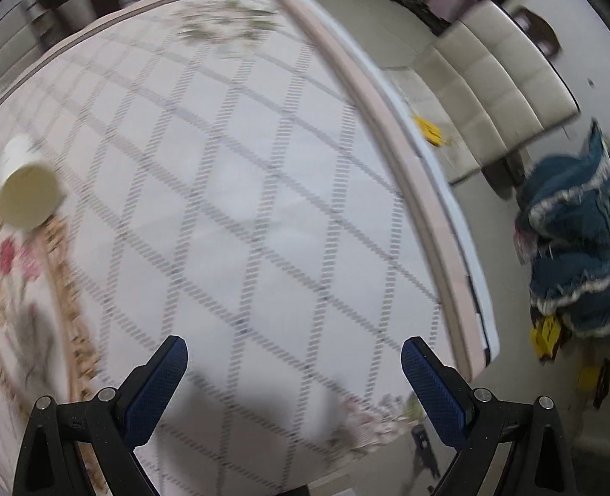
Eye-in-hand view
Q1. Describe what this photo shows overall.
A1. A two-fingered gripper is held over a table with a pale covering printed with crossing lines and flowers, and a white cylindrical object is at the left edge. To the right are a light padded chair with something yellow on its seat and a bundle of blue, denim-like fabric. Parts of the picture are blurry.

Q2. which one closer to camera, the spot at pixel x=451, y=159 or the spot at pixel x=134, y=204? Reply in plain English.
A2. the spot at pixel x=134, y=204

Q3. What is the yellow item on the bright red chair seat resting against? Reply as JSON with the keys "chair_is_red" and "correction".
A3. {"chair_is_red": false, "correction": "The chair with the yellow item on its seat is cream or off-white, not bright red."}

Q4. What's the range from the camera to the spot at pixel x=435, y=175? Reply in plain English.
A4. About 9.6 inches.

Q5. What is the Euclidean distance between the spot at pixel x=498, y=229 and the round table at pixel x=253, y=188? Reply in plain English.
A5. The distance is about 58.7 inches.

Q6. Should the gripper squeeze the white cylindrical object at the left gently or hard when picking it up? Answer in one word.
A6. Gently

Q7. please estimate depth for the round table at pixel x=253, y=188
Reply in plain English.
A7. 8.0 inches.

